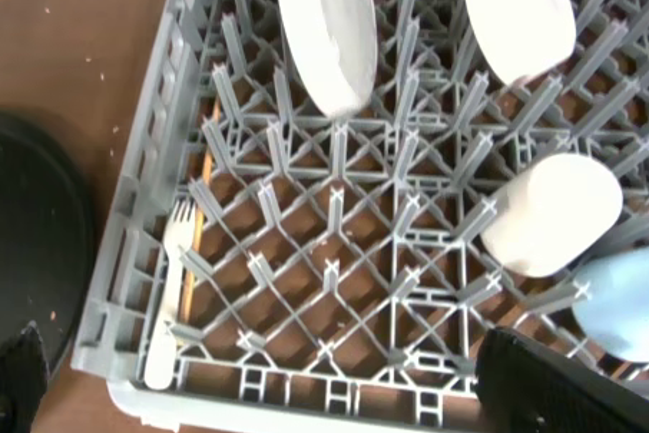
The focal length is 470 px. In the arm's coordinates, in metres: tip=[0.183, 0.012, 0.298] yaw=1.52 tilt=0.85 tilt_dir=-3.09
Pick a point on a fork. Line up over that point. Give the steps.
Fork: pixel (182, 221)
Spot straight below the gripper: (306, 376)
Gap right in the picture ≈ -0.107 m
Gap up in the picture ≈ 0.127 m
Picture right, in the arm's axes = (cos(yaw), sin(yaw)) = (cos(1.52), sin(1.52)) = (0.051, 0.999)
Picture up, in the arm's axes = (-sin(yaw), cos(yaw)) = (-0.999, 0.051)
Move = gap right × picture right + gap up × picture up = -0.107 × (0.051, 0.999) + 0.127 × (-0.999, 0.051) = (-0.132, -0.100) m
Target = tip + move = (0.183, 0.012) + (-0.132, -0.100) = (0.051, -0.088) m
Length of the move = √((-0.132)² + (-0.100)²) = 0.166 m
Lined up before the move (within 0.02 m)? 0.166 ≥ 0.02, so no
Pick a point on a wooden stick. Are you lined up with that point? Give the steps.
Wooden stick: pixel (207, 159)
Spot straight below the gripper: (306, 376)
Gap right in the picture ≈ -0.089 m
Gap up in the picture ≈ 0.188 m
Picture right, in the arm's axes = (cos(yaw), sin(yaw)) = (cos(1.52), sin(1.52)) = (0.051, 0.999)
Picture up, in the arm's axes = (-sin(yaw), cos(yaw)) = (-0.999, 0.051)
Move = gap right × picture right + gap up × picture up = -0.089 × (0.051, 0.999) + 0.188 × (-0.999, 0.051) = (-0.192, -0.079) m
Target = tip + move = (0.183, 0.012) + (-0.192, -0.079) = (-0.009, -0.067) m
Length of the move = √((-0.192)² + (-0.079)²) = 0.208 m
Lined up (within 0.02 m)? 0.208 ≥ 0.02, so no
